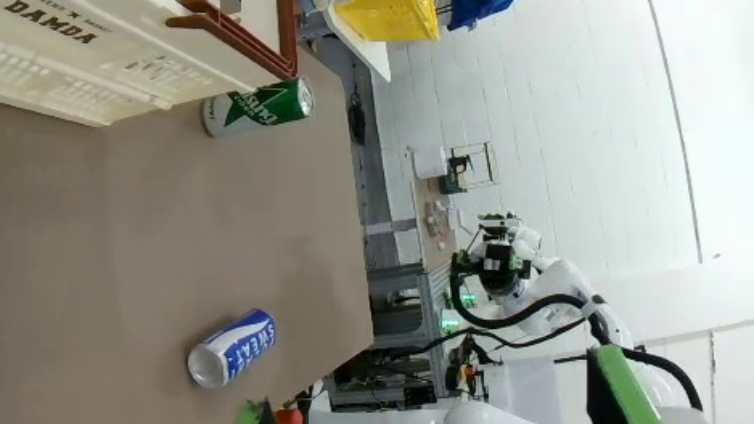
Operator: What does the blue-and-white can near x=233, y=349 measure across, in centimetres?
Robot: 5.3
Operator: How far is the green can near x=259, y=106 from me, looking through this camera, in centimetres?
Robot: 66.6
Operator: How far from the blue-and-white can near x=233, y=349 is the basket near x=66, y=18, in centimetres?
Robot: 42.2
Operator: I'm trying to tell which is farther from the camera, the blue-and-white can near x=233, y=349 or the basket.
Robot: blue-and-white can
